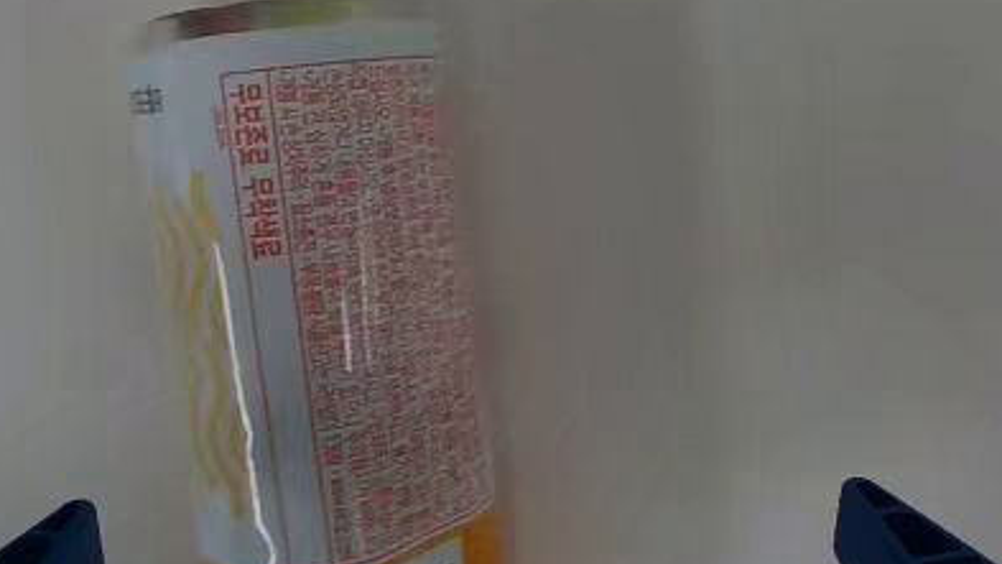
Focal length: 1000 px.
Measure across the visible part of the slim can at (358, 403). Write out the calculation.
Actual span: about 5.0 cm
Edges: (190, 428), (485, 385)
Span in pixels = sqrt((485 - 190)^2 + (428 - 385)^2) = 298 px
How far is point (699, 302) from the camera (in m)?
0.188
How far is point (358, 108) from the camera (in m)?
0.149
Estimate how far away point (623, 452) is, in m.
0.195
